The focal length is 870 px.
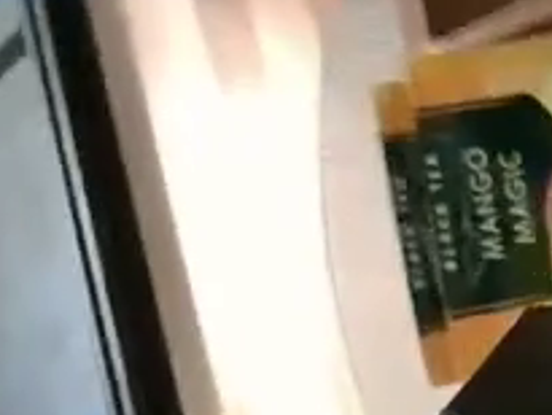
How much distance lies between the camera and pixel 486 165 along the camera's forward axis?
0.151 m

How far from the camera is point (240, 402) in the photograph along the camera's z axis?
339 millimetres

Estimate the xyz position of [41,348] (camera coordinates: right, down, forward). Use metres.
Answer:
(-0.552, 0.348, 2.353)

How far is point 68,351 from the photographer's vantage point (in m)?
2.252

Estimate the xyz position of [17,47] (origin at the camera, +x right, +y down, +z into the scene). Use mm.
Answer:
(-608, -394, 2355)

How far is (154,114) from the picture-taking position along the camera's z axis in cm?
37.3

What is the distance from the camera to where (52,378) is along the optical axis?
7.625 ft

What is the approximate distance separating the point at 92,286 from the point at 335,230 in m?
0.132

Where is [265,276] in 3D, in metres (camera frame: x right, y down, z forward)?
(-0.002, 0.025, 0.323)

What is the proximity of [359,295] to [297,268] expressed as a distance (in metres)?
0.031

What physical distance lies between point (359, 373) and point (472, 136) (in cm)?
15.2

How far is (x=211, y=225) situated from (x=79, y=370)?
1959 millimetres

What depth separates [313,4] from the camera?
11.62 inches

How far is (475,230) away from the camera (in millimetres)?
150

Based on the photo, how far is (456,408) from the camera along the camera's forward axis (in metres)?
0.076

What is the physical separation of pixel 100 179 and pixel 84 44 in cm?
6.1

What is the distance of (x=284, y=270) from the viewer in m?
0.315
